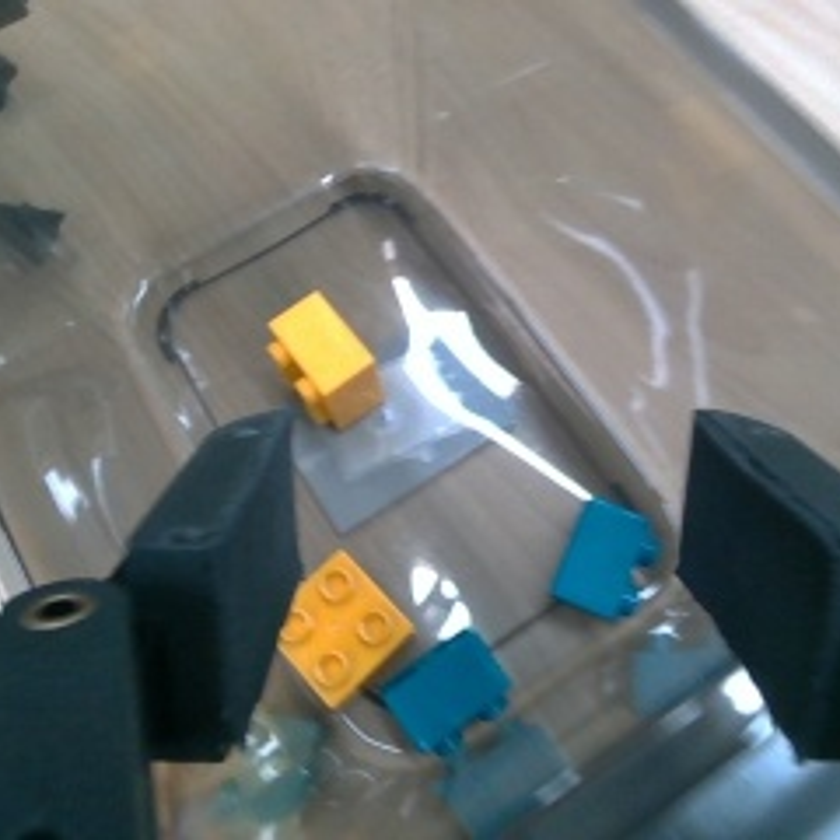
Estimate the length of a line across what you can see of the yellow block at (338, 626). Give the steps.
Real size: about 2.9 cm
Edges: (298, 667), (375, 590)
Size in the image = sqrt((375 - 298)^2 + (667 - 590)^2) = 109 px
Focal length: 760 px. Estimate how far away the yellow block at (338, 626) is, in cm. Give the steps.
Distance from the camera = focal length * real size / size in the image = 760 * 2.9 / 109 = 20.2 cm
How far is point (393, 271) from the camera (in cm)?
27.9
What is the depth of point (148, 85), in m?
0.318
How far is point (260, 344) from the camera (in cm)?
27.1
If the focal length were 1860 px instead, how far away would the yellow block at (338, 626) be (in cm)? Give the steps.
Distance from the camera = focal length * real size / size in the image = 1860 * 2.9 / 109 = 49.5 cm
